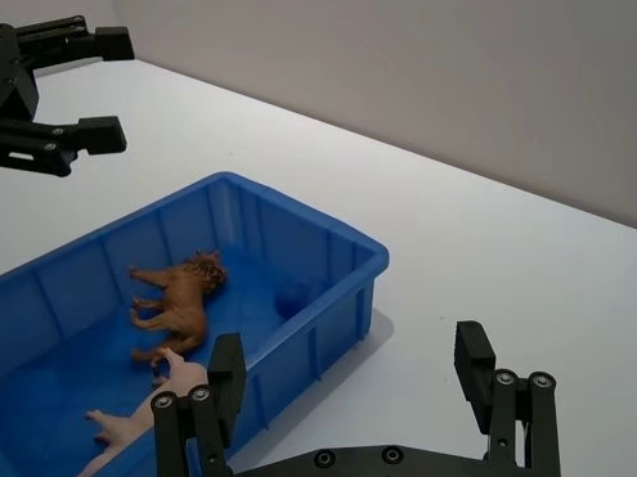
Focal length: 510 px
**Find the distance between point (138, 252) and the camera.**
Its depth is about 39 cm.

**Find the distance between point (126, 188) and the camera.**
Its depth is about 55 cm.

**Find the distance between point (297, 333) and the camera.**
Its depth is about 29 cm.

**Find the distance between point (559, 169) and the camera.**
Its depth is about 50 cm.

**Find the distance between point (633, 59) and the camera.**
Its depth is about 41 cm.

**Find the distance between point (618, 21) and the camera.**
Its depth is about 41 cm.

